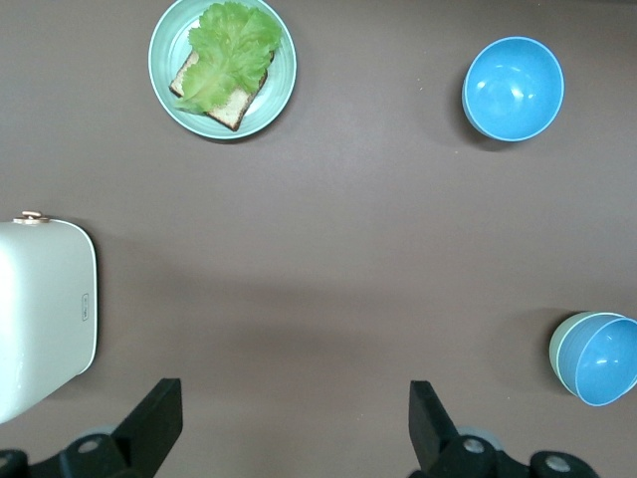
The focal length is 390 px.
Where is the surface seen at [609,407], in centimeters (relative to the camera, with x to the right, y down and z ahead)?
(47.1, 26.9, 62.6)

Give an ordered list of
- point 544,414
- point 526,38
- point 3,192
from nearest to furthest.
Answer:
point 526,38
point 3,192
point 544,414

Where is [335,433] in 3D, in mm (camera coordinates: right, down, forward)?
(23, 304, 612)

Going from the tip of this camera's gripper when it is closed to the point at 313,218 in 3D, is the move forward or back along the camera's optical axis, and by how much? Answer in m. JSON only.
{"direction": "forward", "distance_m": 0.409}

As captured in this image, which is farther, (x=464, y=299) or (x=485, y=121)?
(x=464, y=299)

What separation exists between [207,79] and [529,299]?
0.575 meters

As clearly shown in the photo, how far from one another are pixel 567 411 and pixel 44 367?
2.511 feet

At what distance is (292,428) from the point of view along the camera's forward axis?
609 mm

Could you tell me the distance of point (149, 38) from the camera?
0.540 m

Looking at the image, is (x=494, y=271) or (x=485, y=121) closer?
(x=485, y=121)

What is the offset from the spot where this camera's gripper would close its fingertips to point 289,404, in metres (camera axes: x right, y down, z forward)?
(-0.041, 0.192, 0.440)

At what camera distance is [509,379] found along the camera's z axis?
61.3 cm

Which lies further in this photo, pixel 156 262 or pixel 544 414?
pixel 544 414

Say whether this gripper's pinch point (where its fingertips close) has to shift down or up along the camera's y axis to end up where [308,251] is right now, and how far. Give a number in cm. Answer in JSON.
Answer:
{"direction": "up", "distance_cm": 5.0}

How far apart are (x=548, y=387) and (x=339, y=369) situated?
1.119 feet

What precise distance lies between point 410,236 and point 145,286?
0.405 metres

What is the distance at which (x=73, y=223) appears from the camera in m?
0.565

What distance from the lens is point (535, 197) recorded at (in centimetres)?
58.1

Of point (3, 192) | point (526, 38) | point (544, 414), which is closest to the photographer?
point (526, 38)

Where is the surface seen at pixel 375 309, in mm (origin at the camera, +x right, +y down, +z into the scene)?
(83, 101, 591)

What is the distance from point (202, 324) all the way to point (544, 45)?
65.4 centimetres

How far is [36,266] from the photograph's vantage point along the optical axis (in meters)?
0.443

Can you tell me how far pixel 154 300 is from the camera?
0.580 m

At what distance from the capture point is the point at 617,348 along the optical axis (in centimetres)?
56.8

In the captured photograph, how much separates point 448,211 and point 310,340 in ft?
0.940

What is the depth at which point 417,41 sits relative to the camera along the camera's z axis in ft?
1.812

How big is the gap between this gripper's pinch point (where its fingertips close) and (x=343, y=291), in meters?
0.424
